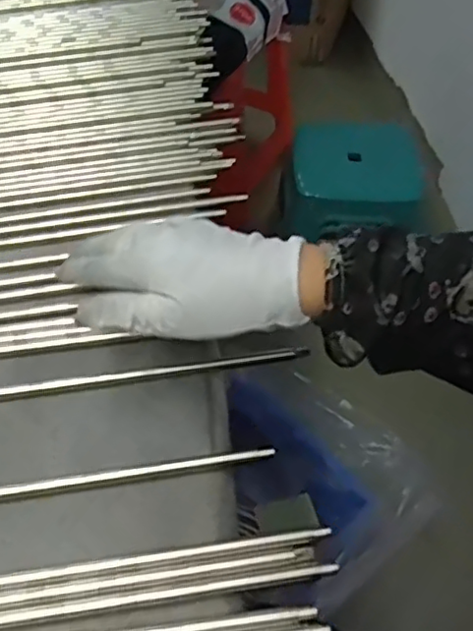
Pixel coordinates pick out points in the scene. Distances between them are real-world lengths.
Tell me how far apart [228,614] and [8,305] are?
0.232 meters

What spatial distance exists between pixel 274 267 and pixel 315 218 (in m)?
0.944

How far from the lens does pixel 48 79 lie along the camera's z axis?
52.1 centimetres

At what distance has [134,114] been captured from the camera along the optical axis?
0.518 meters

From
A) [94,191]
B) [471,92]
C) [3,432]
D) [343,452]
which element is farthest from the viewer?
[471,92]

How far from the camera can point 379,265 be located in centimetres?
32.4

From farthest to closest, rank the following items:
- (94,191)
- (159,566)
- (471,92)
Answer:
(471,92), (94,191), (159,566)

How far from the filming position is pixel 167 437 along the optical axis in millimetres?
368

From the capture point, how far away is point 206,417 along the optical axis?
376 mm

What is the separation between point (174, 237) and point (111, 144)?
0.620ft

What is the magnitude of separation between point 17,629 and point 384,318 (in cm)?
22.9

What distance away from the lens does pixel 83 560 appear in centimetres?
32.3

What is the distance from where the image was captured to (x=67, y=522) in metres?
0.335

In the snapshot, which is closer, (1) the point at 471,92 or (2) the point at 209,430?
(2) the point at 209,430

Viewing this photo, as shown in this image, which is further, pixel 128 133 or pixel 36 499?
pixel 128 133

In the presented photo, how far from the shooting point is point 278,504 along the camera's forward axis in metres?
1.107

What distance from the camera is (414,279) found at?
32.5 centimetres

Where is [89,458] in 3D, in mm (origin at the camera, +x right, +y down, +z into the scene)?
(-84, 80, 357)

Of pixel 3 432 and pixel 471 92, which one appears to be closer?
pixel 3 432

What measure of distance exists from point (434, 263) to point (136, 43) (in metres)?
0.370

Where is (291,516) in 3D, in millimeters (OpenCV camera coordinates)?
(84, 319, 1082)

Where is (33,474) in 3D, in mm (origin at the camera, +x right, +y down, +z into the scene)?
(-114, 87, 349)

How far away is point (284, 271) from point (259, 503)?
0.853 m
